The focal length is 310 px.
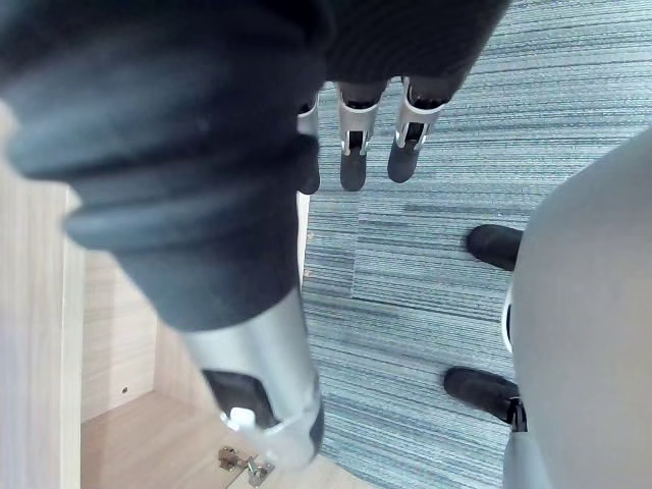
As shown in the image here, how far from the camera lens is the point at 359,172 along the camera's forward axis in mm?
190

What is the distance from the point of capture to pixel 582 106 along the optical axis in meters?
0.485

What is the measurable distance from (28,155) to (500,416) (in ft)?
2.145

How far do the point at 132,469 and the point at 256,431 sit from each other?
1.986 feet

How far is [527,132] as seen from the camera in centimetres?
51.7

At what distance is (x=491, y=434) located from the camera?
551 mm

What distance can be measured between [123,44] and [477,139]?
2.040 feet

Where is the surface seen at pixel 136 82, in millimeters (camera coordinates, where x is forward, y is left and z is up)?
(39, 23, 22)

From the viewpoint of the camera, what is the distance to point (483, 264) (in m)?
0.550

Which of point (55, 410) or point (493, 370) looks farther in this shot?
point (493, 370)

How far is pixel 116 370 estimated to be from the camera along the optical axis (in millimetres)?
674

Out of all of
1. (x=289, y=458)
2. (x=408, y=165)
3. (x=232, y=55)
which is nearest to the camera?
(x=232, y=55)

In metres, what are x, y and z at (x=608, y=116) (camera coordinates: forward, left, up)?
(0.472, -0.451, 0.217)

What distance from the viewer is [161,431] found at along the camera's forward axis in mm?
608

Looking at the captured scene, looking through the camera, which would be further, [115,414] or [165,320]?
[115,414]

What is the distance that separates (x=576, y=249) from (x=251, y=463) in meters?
0.596

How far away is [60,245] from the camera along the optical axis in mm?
272

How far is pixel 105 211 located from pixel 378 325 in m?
0.617

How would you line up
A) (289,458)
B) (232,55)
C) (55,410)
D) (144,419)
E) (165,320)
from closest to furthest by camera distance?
1. (232,55)
2. (165,320)
3. (289,458)
4. (55,410)
5. (144,419)

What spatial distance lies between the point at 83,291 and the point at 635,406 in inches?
15.73

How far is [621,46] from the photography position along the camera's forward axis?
460mm

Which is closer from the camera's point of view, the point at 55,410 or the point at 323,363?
the point at 55,410

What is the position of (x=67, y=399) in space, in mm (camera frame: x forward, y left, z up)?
(281, 232, -133)
